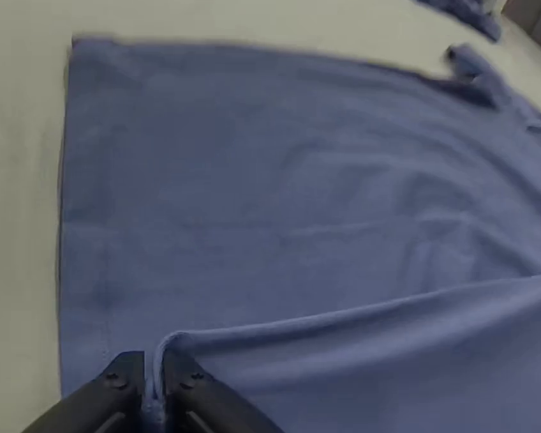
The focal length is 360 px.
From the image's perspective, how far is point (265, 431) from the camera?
0.237 ft

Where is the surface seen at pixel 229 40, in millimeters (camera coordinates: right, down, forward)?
(-30, -157, 301)

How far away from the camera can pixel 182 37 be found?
0.28 meters

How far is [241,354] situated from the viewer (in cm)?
14.3

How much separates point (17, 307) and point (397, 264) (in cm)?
19.4

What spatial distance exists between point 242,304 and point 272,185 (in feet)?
0.25

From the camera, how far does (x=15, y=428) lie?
9.9 cm

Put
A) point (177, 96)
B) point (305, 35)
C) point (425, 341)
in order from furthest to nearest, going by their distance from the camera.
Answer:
point (305, 35), point (177, 96), point (425, 341)

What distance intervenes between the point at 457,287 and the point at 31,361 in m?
0.22

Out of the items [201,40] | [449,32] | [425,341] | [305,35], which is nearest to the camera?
[425,341]

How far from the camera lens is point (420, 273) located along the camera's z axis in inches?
7.96

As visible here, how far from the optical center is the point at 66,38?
24.0 cm

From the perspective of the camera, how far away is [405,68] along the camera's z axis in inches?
15.31

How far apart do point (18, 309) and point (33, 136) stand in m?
0.11

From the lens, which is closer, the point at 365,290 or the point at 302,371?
the point at 302,371

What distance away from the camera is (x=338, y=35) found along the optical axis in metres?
0.39

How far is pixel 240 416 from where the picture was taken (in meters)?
0.08

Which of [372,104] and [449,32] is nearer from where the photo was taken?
[372,104]

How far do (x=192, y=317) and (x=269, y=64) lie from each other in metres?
0.23

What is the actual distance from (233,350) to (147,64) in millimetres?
213

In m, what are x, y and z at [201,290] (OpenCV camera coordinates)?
(-0.030, 0.033, 0.160)

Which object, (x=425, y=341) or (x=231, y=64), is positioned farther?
(x=231, y=64)

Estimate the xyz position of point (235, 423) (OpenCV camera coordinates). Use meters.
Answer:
(-0.005, 0.046, 0.073)
